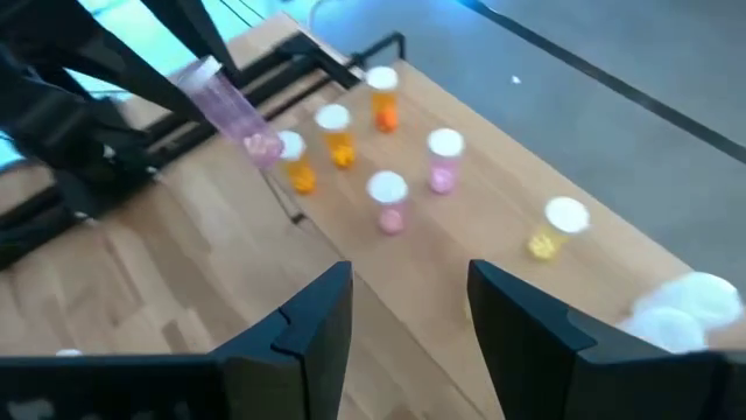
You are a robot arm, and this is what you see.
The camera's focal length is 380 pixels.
I need to move sideways to line up with the pink bottle at x=444, y=139, and the move is 3.9 cm right.
In the pointing direction, the distance still to close between the jaws and the pink bottle at x=444, y=139 is 19.7 cm.
